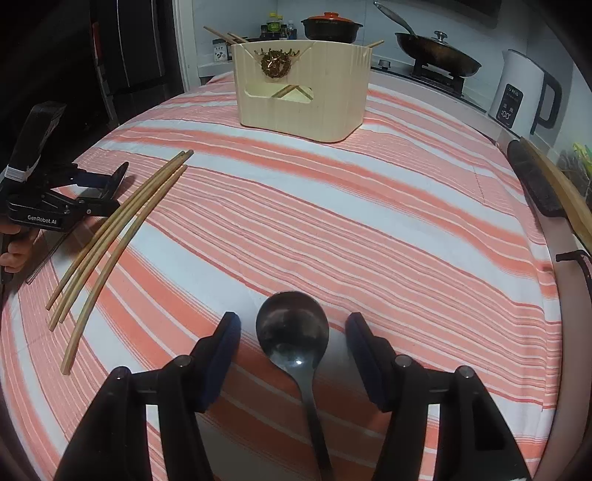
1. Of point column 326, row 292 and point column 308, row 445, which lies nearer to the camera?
point column 308, row 445
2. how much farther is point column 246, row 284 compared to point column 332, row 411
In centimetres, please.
4
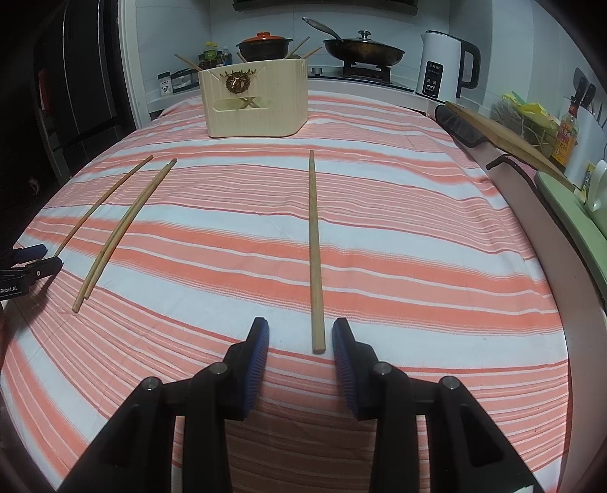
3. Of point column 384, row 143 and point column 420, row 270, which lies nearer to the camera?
point column 420, row 270
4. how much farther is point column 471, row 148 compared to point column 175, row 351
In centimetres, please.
16
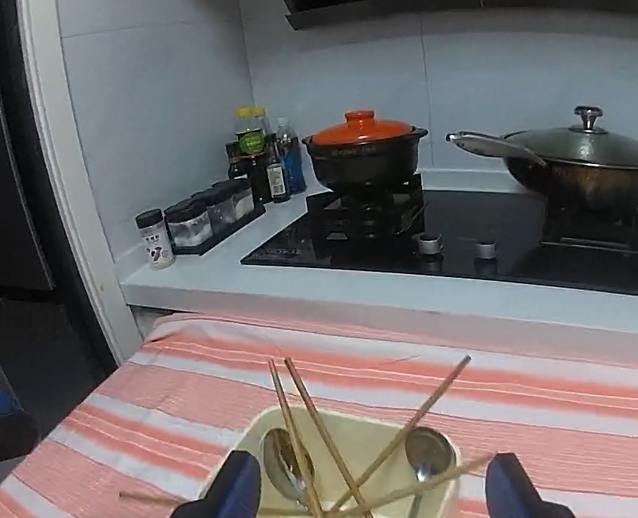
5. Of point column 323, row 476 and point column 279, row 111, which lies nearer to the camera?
point column 323, row 476
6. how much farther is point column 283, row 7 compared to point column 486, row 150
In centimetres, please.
57
